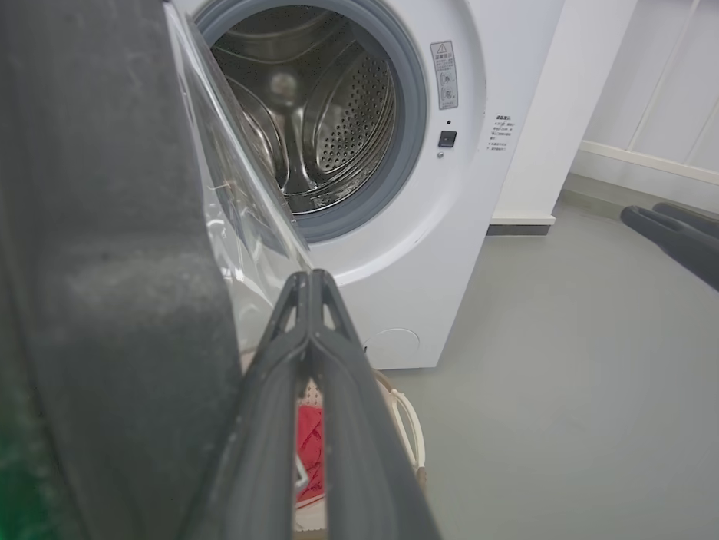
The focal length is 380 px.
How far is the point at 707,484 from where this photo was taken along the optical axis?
0.684 metres

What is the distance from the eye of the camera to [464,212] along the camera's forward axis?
1.904 ft

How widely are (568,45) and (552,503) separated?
3.650 ft

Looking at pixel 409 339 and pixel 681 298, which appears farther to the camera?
pixel 681 298

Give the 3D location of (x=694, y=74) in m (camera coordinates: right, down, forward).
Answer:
(1.071, -0.625, 1.235)

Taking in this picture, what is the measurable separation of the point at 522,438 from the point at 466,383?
5.37 inches

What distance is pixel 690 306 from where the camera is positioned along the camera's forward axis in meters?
1.139

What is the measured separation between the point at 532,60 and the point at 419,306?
1.296 ft

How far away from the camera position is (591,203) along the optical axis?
1.636m

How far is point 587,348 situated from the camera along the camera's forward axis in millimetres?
944

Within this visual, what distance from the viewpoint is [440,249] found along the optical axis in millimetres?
611

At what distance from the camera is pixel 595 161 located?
163.1 cm

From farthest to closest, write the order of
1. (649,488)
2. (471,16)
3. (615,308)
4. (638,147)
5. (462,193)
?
(638,147) > (615,308) > (649,488) > (462,193) > (471,16)

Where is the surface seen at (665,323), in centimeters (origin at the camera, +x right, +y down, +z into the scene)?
(81.1, 14.0, 106.4)

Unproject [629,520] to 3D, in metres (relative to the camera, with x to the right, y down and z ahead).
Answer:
(0.422, 0.392, 0.618)

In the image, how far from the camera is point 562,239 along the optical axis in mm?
1419

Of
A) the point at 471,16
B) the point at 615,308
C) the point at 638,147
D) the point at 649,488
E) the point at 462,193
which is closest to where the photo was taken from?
the point at 471,16

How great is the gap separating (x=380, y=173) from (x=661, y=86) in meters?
1.350

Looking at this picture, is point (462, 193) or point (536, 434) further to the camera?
point (536, 434)

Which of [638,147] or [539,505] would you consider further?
[638,147]

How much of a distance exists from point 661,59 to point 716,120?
0.260 metres

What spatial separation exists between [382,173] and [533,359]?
23.61 inches

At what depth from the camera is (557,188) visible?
4.338ft
